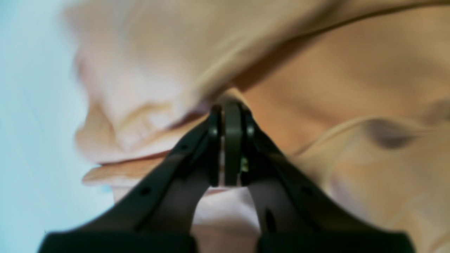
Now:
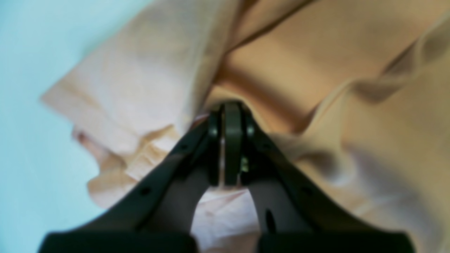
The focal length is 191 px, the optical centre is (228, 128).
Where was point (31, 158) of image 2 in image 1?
[11, 169]
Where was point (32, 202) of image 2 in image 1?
[11, 213]
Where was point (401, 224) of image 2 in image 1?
hidden
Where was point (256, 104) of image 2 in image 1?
hidden
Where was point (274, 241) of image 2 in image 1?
on the gripper
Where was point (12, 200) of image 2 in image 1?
out of view
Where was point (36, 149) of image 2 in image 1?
[16, 160]
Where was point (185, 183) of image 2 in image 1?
on the gripper
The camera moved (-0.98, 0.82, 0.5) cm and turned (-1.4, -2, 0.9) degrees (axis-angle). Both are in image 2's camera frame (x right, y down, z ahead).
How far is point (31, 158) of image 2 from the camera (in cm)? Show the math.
Match in image 1: (11, 169)
Lens distortion: too large to triangulate
Depth by eye ≈ 17.0 cm
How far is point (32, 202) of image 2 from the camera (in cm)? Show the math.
Match in image 1: (11, 213)
Lens distortion: too large to triangulate
Depth by eye ≈ 17.7 cm
